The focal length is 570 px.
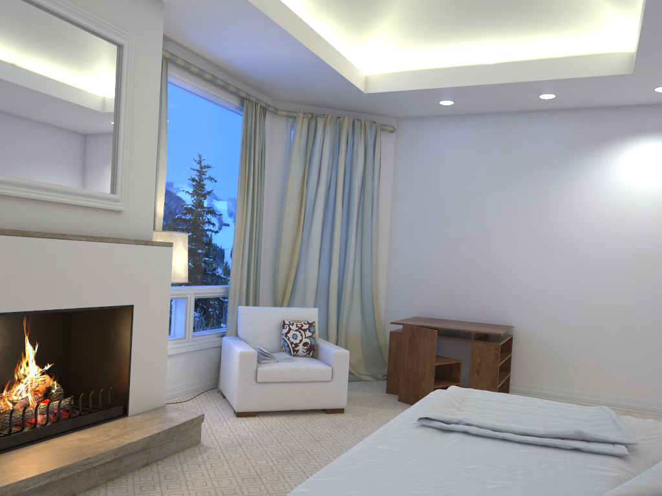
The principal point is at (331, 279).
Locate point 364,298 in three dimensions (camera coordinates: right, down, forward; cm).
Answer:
(31, 18, 540)

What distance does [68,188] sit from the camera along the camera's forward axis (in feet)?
8.98

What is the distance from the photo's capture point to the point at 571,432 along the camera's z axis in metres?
1.86

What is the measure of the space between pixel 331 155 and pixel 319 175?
22cm

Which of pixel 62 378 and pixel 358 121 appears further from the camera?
pixel 358 121

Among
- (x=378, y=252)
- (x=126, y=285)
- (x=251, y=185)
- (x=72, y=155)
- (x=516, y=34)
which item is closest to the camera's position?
(x=72, y=155)

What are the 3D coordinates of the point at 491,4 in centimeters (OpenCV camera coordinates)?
(114, -195, 408)

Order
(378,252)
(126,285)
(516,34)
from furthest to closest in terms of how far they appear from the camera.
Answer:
(378,252), (516,34), (126,285)

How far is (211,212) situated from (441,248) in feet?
7.09

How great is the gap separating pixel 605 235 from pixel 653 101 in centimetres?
111

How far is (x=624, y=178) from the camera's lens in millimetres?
4727

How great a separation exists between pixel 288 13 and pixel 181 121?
1.14 metres

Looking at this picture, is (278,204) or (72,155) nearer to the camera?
(72,155)

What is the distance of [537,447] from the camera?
1820 mm

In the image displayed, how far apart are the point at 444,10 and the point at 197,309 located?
2894mm

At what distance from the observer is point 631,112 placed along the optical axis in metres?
4.70

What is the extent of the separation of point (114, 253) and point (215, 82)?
1899 mm

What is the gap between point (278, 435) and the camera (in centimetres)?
348

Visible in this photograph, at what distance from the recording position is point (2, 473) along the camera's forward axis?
2241 millimetres

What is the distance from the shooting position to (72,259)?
271 cm

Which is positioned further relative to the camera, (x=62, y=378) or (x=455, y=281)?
(x=455, y=281)

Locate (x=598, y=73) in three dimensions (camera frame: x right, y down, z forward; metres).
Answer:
(1.89, -1.45, 4.05)

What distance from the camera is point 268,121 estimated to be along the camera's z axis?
511cm
